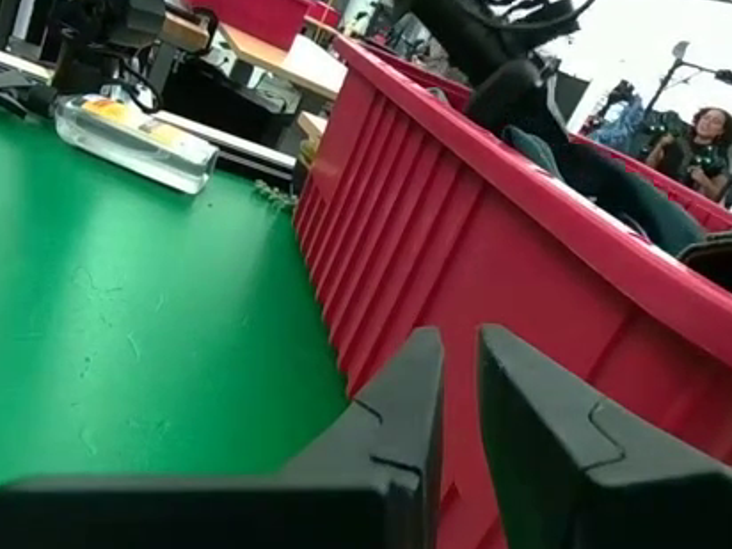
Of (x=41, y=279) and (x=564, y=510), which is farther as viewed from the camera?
(x=41, y=279)

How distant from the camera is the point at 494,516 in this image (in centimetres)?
21.7

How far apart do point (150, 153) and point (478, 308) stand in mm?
483

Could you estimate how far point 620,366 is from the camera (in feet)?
0.591

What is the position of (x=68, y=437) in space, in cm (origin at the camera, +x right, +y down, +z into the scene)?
(-14.5, 8.0, 29.0)

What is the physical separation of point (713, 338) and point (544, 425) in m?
0.106

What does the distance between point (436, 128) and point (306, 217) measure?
0.324m

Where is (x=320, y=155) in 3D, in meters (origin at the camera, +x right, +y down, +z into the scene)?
(-0.047, -0.126, 0.610)

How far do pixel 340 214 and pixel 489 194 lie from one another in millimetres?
241

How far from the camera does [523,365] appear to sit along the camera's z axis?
0.279 ft

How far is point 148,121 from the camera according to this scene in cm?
65.1

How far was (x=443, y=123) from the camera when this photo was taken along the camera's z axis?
30.7 centimetres

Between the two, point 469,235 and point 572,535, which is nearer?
point 572,535

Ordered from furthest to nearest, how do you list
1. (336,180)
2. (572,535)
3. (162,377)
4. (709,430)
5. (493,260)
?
(336,180)
(162,377)
(493,260)
(709,430)
(572,535)

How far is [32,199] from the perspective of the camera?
48.5cm

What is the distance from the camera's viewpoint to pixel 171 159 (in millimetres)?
628

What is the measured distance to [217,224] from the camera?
610 mm

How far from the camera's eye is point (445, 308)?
28.8cm

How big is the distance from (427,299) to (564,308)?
4.28 inches

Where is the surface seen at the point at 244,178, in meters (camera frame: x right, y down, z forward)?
(-0.164, -0.131, 0.790)

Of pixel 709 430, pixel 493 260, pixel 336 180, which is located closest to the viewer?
pixel 709 430

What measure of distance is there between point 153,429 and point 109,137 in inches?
16.03
